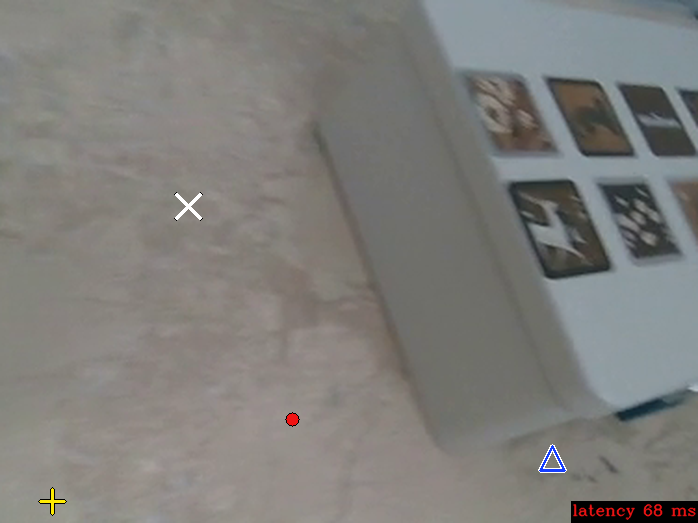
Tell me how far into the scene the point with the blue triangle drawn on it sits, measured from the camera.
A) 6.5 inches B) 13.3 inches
B) 13.3 inches
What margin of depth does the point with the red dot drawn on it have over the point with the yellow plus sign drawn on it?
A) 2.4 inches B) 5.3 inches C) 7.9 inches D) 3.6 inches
A) 2.4 inches
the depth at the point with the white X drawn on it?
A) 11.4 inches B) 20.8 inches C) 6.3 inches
A) 11.4 inches
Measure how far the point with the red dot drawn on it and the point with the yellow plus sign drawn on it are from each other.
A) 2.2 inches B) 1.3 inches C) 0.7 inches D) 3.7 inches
D) 3.7 inches
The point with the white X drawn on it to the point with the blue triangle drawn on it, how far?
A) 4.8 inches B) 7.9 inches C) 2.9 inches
B) 7.9 inches
